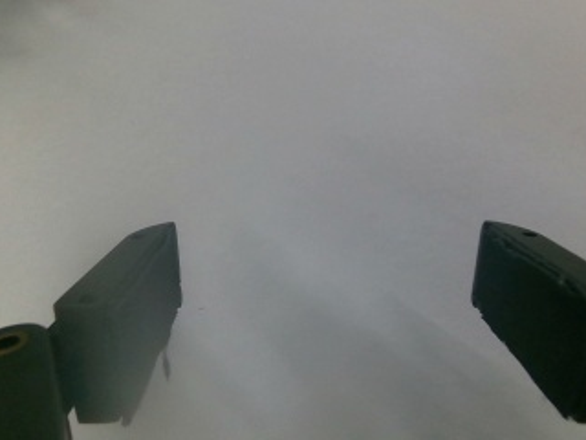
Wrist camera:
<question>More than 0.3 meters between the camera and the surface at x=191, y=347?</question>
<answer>no</answer>
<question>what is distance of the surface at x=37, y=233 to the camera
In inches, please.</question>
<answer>6.2 inches</answer>
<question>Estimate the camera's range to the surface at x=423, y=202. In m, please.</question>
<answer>0.153 meters</answer>
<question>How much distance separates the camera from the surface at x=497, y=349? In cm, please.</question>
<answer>12.2 centimeters</answer>
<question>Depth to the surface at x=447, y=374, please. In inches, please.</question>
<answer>4.7 inches</answer>
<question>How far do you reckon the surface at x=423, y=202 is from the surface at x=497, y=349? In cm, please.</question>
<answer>5.7 centimeters</answer>
